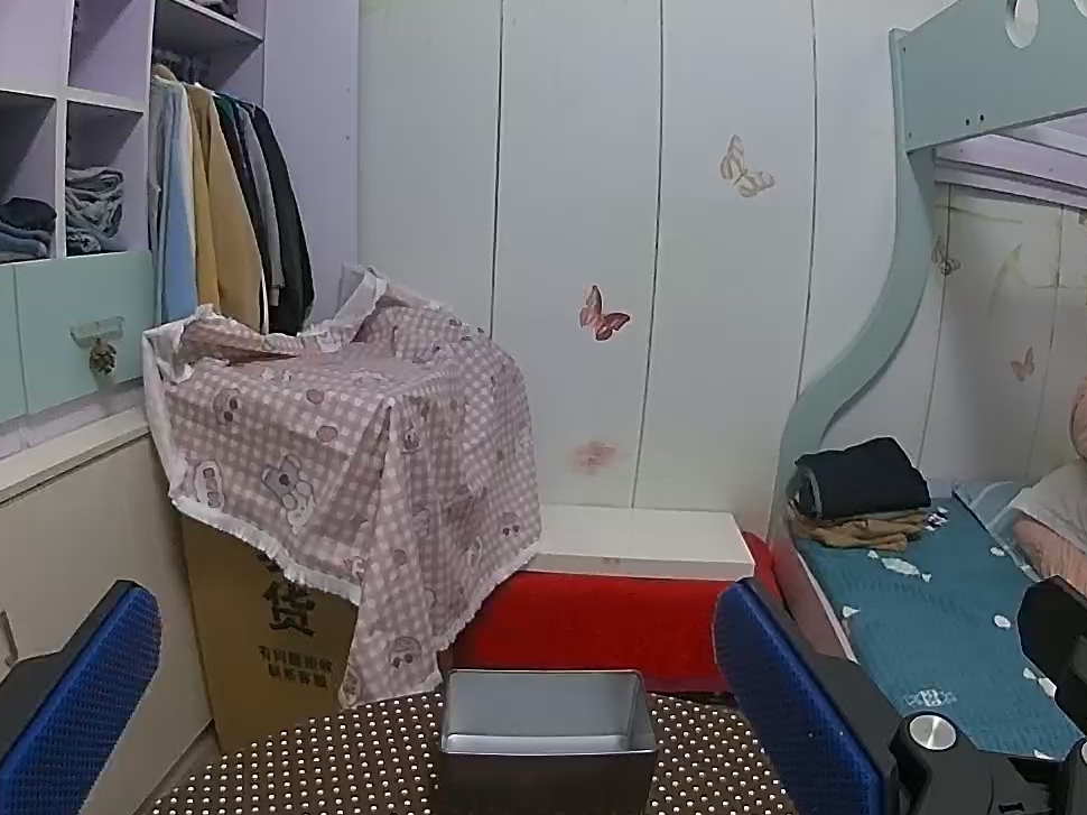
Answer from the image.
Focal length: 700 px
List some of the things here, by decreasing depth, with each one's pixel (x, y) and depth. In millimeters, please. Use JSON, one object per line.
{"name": "hanging jacket", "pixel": [293, 308], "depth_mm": 1631}
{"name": "folded black clothing", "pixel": [878, 475], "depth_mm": 1378}
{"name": "hanging jacket", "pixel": [228, 253], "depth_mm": 1369}
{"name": "hanging jacket", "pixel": [172, 228], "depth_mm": 1261}
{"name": "cardboard box", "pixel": [275, 649], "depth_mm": 1224}
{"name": "pink checkered cloth", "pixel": [380, 453], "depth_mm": 1052}

